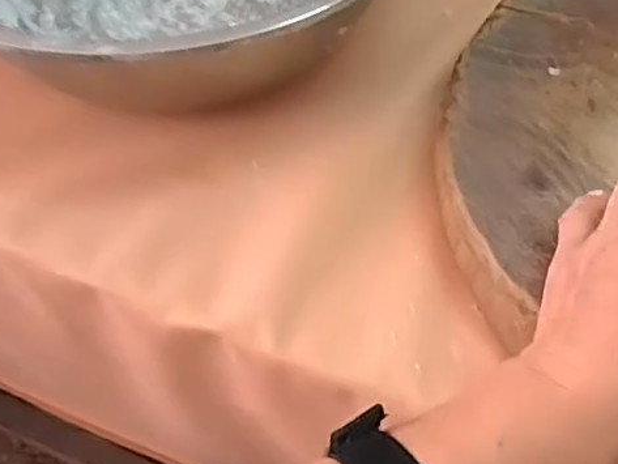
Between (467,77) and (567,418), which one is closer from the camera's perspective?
(567,418)

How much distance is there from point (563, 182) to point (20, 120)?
1.118 ft

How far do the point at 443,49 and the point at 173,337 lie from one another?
263mm

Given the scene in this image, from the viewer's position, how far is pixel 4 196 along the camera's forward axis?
0.446 m

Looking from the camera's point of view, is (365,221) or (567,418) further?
(365,221)

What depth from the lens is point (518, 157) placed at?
0.387 meters

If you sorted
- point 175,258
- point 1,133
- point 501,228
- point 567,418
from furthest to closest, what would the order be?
1. point 1,133
2. point 175,258
3. point 501,228
4. point 567,418

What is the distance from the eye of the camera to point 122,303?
407 mm

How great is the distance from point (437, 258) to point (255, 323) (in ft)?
0.338

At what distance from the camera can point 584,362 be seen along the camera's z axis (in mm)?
272

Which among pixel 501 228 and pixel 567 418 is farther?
pixel 501 228

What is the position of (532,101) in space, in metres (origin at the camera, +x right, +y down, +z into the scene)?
(0.128, -0.075, 0.409)

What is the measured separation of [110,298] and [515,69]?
10.51 inches

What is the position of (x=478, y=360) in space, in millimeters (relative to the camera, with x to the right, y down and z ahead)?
(84, 63, 364)

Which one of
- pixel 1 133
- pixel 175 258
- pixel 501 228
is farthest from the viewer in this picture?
pixel 1 133

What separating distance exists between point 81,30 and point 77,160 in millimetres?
118

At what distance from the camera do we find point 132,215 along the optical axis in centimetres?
42.4

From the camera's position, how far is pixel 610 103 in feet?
1.328

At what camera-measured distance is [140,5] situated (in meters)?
0.530

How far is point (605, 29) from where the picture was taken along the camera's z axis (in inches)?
17.24

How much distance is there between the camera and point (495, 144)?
0.392 m

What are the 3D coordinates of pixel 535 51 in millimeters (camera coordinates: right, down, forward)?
(137, -109, 431)

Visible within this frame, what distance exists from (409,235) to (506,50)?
0.434 ft
